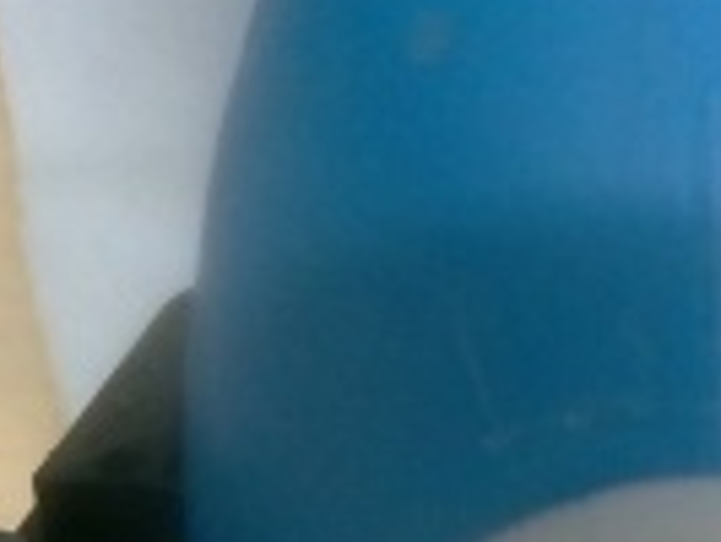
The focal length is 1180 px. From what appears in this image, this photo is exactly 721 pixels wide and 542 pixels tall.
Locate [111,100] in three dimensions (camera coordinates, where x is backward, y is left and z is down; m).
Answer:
(-0.377, 0.076, -0.052)

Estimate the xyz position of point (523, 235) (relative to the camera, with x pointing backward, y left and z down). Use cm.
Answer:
(-6.6, -0.9, -0.2)

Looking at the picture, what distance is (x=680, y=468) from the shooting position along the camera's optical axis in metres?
0.06

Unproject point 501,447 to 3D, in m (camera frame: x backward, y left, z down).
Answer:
(-0.065, -0.008, 0.010)

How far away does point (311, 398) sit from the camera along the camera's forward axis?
71 mm

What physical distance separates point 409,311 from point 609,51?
0.02m

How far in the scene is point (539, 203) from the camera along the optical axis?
0.216 ft

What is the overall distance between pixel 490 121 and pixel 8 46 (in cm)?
33.7

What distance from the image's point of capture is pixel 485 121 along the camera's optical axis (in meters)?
0.07

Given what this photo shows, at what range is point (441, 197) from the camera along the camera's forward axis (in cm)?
6.8

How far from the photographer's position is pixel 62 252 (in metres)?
0.40

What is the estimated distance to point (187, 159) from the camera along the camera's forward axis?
0.38m

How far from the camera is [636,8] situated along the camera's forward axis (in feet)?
0.22

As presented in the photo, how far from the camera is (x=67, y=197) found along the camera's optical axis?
1.276ft

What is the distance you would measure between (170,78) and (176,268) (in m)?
0.06
